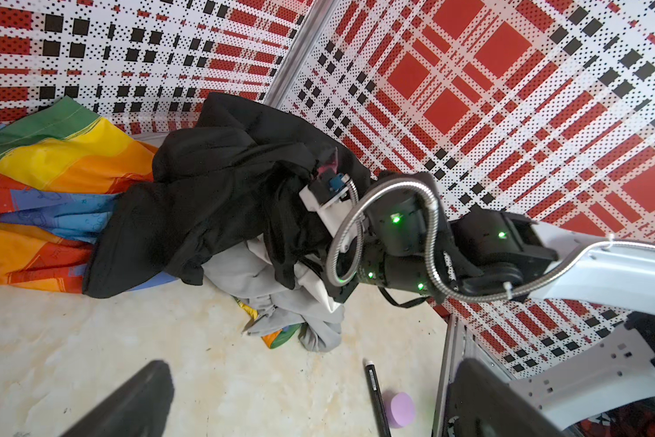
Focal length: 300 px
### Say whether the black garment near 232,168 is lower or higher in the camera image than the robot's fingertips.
Higher

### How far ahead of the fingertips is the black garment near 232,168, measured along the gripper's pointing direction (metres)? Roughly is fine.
~0.29 m

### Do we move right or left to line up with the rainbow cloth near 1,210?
Left

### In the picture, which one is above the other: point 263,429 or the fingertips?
The fingertips

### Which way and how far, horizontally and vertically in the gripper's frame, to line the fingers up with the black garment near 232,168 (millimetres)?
Left 95 mm; down 35 mm

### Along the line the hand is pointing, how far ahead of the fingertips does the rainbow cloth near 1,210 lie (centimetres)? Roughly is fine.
~24 cm

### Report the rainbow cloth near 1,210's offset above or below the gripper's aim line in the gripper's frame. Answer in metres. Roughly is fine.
Down 0.06 m

